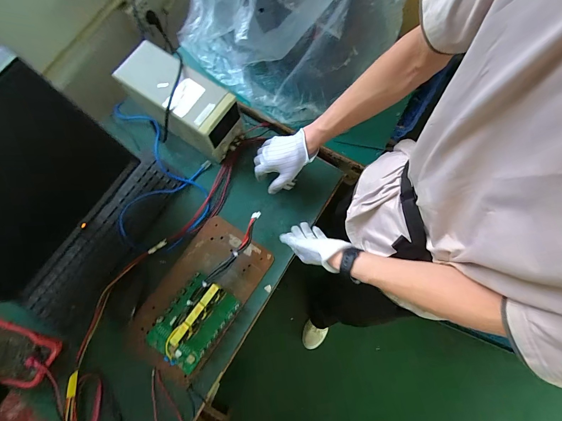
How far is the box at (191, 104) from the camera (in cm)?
64.4
